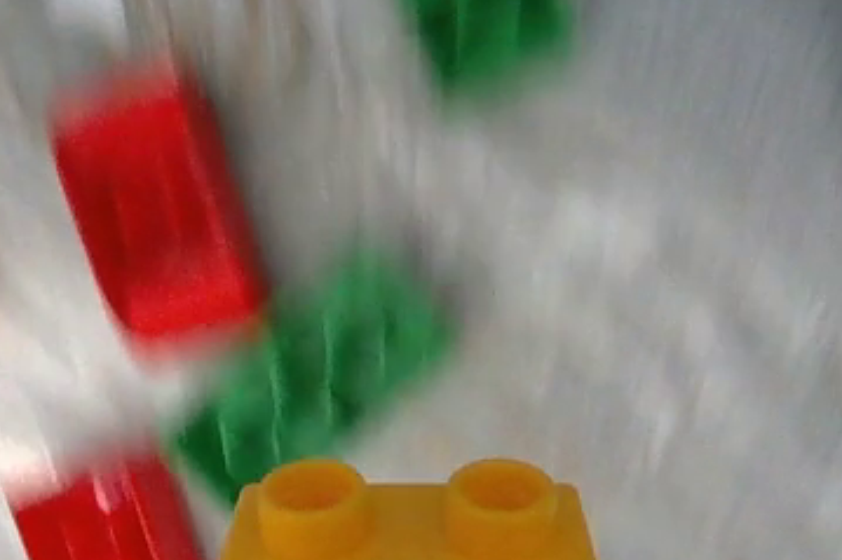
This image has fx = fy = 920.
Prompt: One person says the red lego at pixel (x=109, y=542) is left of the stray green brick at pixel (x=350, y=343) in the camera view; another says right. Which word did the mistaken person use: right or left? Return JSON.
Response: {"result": "right"}

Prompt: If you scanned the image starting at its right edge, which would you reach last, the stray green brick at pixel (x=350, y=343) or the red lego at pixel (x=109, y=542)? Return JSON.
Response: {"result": "the red lego"}

